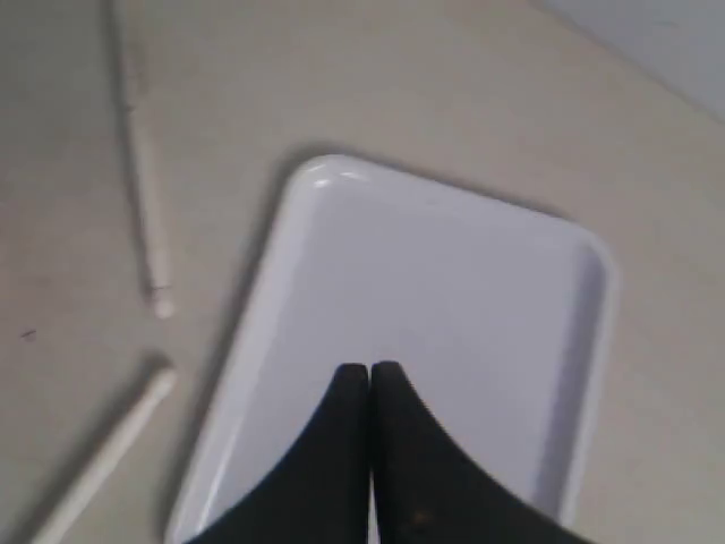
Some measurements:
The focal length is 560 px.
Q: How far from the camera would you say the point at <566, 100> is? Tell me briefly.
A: 36.4 centimetres or so.
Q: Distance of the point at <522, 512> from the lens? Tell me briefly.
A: Roughly 6.6 centimetres from the viewpoint.
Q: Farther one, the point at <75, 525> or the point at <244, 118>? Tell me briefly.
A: Farther: the point at <244, 118>
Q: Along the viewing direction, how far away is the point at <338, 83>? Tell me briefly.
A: About 37.0 centimetres from the camera.
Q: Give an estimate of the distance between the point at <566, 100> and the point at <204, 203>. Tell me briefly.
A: 24.1 centimetres
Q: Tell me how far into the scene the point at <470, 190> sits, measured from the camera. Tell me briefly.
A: Somewhere near 34.7 centimetres.
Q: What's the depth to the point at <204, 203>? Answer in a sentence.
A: The point at <204, 203> sits about 35.0 centimetres away.
